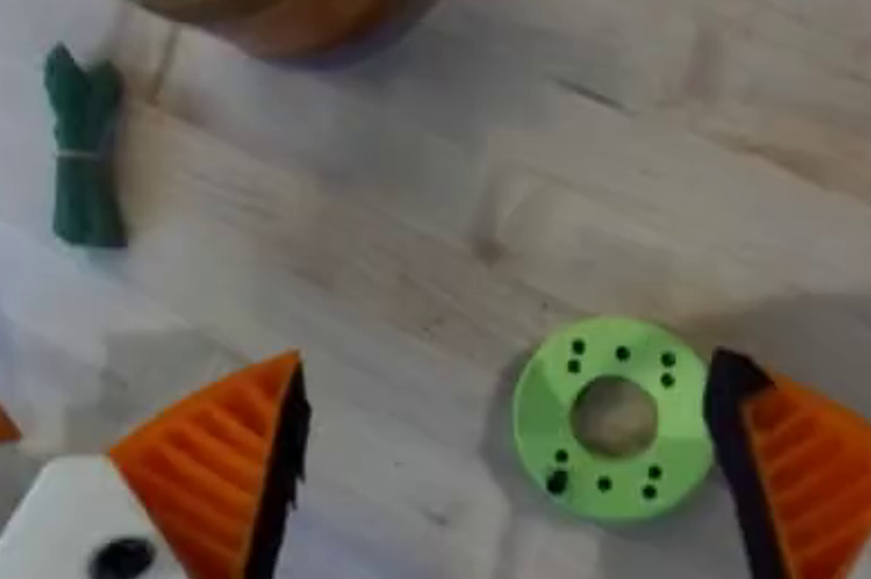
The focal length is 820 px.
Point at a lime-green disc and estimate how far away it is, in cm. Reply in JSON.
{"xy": [613, 490], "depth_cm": 34.8}
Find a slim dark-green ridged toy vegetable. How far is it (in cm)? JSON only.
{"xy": [86, 88], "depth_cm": 40.9}
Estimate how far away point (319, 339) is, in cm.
39.9
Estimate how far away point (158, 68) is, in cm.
42.2
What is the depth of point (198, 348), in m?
0.415
